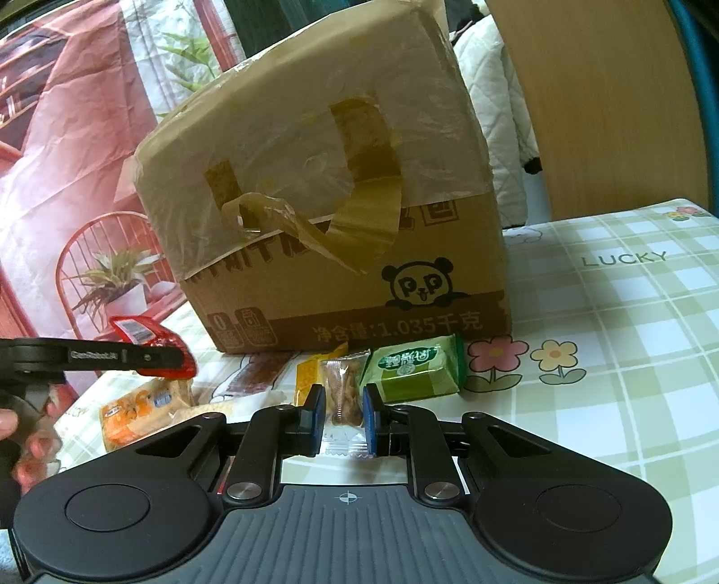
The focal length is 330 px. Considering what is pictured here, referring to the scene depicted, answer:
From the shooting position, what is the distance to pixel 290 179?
0.665 ft

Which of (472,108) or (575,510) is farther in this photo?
(472,108)

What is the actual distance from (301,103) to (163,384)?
0.258m

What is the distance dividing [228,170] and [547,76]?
0.514 meters

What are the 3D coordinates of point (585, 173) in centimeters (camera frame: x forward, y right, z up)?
(41.9, 40.2, 23.4)

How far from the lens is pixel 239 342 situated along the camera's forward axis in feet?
1.064

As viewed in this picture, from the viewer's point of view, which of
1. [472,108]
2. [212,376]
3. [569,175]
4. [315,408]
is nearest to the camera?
[315,408]

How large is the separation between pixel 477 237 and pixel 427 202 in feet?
0.120

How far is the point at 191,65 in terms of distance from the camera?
2.719 feet

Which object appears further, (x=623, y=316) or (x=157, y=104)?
(x=157, y=104)

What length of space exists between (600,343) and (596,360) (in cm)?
1.6

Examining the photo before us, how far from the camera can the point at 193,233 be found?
26.2 centimetres

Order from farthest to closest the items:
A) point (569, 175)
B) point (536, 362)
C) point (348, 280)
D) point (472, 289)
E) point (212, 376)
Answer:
1. point (569, 175)
2. point (212, 376)
3. point (348, 280)
4. point (472, 289)
5. point (536, 362)

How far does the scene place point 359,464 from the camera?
162 millimetres

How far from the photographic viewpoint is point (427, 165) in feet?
0.558

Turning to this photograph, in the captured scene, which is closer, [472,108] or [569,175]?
[472,108]

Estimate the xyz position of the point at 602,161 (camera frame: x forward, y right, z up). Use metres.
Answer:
(0.380, 0.415, 0.245)

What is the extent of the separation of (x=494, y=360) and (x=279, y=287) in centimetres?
16.9

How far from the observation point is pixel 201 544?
41 millimetres

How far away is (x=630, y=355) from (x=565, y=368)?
46 mm

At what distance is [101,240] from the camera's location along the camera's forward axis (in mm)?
795

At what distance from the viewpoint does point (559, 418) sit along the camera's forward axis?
5.48 inches

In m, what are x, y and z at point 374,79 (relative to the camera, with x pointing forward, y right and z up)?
(0.150, 0.016, 0.128)
